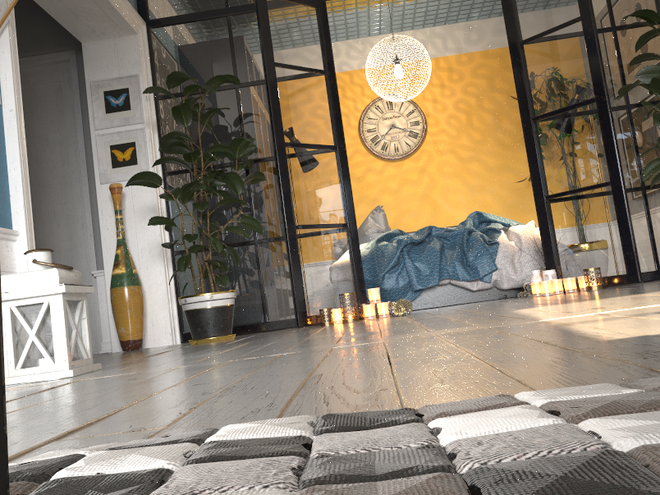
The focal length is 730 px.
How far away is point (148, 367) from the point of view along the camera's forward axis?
2530 millimetres

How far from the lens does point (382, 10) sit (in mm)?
7232

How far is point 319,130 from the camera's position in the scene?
5.02 metres

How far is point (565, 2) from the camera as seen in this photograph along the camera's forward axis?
15.8 feet

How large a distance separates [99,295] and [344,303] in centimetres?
181

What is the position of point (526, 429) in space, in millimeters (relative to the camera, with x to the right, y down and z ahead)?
(142, 131, 532)

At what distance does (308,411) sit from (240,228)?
12.0ft

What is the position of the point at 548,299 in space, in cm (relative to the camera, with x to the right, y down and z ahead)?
(123, 29, 410)

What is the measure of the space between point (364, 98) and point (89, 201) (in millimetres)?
3546

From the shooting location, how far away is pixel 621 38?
5.11 metres

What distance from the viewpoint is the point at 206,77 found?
526 centimetres

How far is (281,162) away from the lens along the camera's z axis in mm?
4726

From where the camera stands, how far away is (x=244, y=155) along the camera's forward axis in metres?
4.90

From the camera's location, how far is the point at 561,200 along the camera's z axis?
4.93 meters

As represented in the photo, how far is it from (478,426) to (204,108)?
4915 mm

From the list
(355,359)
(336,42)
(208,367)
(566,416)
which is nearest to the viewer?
(566,416)

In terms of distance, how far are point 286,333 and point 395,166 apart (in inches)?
158

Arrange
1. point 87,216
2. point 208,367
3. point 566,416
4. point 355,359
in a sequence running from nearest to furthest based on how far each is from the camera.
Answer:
point 566,416 < point 355,359 < point 208,367 < point 87,216

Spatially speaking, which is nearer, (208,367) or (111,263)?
(208,367)

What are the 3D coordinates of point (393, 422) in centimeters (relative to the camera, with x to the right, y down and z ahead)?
(6, 16, 66)

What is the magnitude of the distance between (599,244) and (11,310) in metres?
3.62

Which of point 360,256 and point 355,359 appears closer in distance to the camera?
point 355,359

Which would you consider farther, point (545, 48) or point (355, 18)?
point (355, 18)
